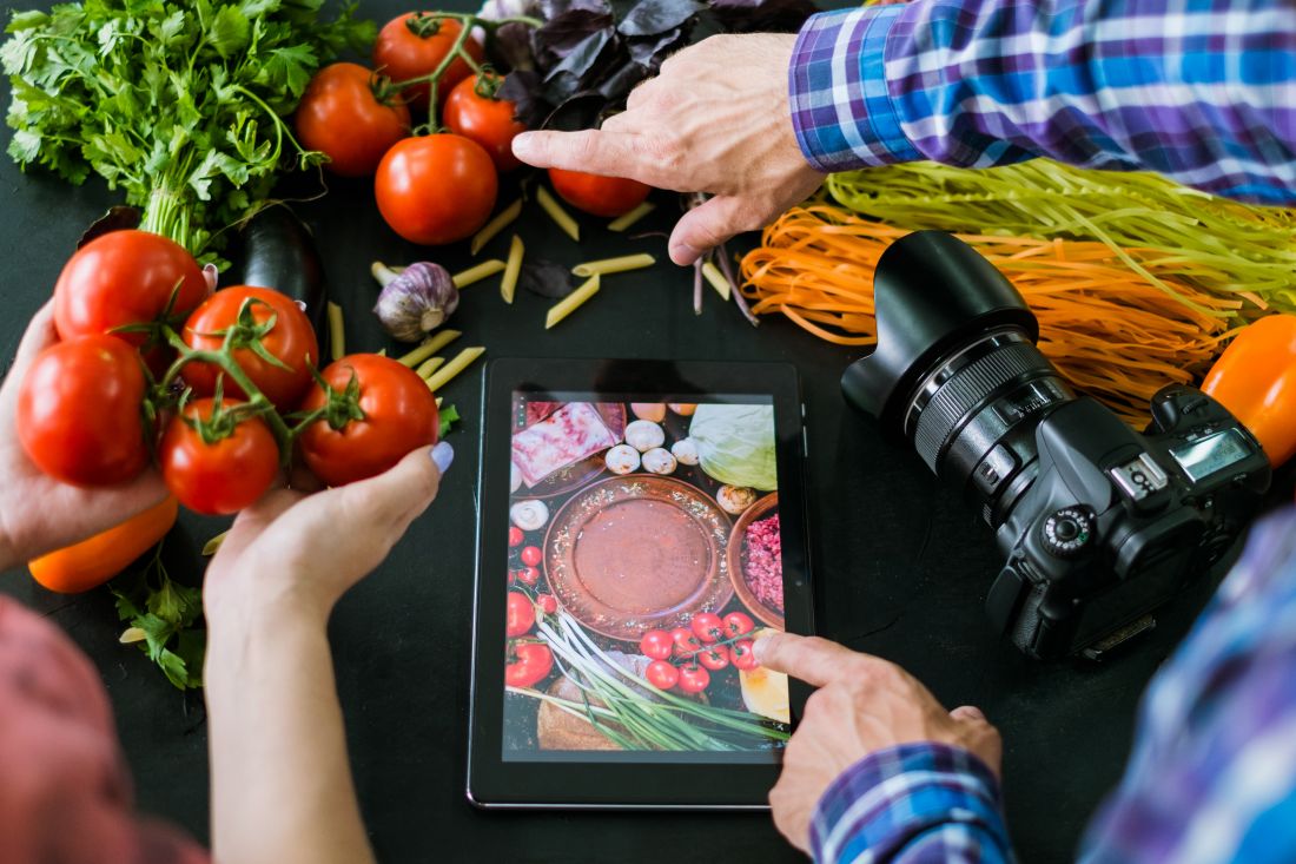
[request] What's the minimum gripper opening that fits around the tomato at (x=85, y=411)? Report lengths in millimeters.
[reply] Roughly 62 millimeters.
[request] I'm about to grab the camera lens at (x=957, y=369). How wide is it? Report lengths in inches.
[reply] Around 4 inches across.
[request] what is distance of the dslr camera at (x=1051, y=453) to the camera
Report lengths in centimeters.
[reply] About 84 centimeters.
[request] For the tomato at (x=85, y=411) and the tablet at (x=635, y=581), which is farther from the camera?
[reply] That's the tablet.
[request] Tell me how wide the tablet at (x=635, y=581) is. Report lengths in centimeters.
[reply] I'd estimate 16 centimeters.
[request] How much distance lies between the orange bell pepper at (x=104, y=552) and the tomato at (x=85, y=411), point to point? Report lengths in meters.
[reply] approx 0.12 meters
